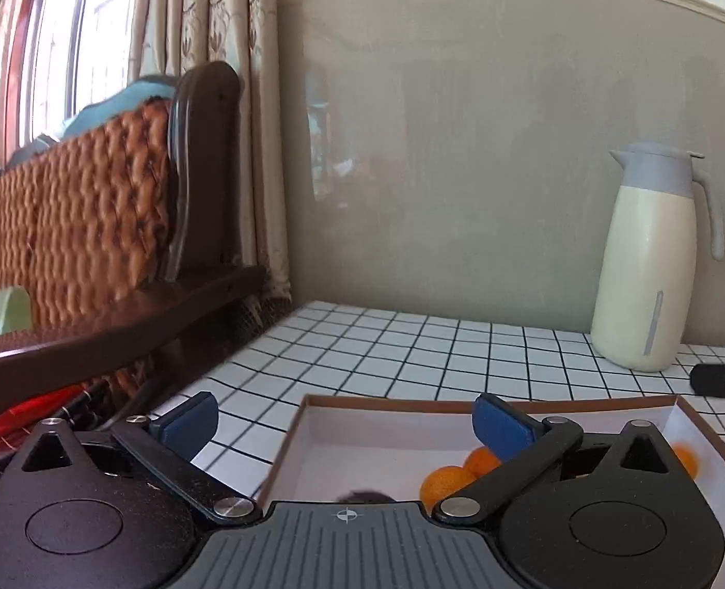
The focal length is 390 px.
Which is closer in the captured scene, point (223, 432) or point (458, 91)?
point (223, 432)

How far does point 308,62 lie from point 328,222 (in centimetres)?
28.3

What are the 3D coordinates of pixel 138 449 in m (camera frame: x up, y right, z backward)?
(-0.035, -0.051, -0.072)

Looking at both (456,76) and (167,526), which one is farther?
(456,76)

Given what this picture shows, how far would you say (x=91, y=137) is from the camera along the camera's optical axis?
0.546 m

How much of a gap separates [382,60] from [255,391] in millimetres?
510

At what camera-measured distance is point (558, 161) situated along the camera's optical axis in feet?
1.588

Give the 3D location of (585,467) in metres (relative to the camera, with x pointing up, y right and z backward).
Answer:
(-0.043, 0.057, -0.079)

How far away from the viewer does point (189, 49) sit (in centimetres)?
52.9

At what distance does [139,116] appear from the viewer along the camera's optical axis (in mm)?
500

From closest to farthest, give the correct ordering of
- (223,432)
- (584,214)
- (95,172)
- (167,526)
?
(167,526) → (223,432) → (584,214) → (95,172)

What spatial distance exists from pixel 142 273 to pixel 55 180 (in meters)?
0.417

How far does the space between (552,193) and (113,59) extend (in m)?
1.237

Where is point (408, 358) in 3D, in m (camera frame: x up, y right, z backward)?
(-0.075, 0.054, -0.446)

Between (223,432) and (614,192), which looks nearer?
(223,432)

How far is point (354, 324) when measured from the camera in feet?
1.781

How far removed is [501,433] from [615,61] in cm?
59.1

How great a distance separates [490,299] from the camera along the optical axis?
1.883 ft

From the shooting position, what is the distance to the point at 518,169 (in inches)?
20.02

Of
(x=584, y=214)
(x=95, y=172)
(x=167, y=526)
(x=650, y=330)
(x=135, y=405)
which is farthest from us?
(x=95, y=172)

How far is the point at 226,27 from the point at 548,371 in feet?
2.341

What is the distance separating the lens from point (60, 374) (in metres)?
0.270

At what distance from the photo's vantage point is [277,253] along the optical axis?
25.00 inches
